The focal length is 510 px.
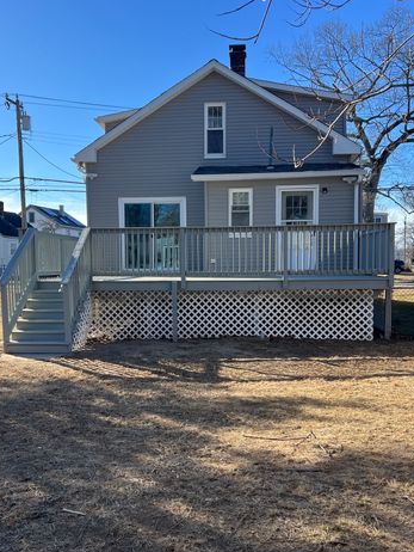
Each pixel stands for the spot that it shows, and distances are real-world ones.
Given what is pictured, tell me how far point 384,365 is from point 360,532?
510 centimetres

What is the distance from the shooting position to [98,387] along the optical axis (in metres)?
6.39

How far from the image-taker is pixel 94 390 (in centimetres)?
627

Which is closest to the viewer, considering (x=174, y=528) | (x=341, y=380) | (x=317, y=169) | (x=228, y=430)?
(x=174, y=528)

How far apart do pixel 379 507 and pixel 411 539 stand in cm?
38

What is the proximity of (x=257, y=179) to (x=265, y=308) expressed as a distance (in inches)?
152

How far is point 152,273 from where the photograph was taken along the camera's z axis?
32.3 feet

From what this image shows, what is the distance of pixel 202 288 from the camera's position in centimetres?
968

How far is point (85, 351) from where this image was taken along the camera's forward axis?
859 cm

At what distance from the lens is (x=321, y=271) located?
970cm

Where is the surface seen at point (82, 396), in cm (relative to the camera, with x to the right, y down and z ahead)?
(-147, 142, 600)

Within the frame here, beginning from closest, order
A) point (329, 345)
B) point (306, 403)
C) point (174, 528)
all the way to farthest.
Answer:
point (174, 528)
point (306, 403)
point (329, 345)

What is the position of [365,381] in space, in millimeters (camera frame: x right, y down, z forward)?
(2065, 1375, 6669)

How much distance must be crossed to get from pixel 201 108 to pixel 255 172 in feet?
8.59

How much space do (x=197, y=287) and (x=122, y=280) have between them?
1.49 meters

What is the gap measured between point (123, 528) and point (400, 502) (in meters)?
1.76

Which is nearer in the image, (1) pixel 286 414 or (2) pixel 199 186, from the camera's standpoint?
(1) pixel 286 414

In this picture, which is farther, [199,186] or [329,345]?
[199,186]

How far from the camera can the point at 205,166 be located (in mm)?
13254

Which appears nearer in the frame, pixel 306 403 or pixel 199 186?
pixel 306 403

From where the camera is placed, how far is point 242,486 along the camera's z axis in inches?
138

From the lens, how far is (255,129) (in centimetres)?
1336

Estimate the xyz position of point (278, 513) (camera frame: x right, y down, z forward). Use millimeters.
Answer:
(444, 1469, 3140)
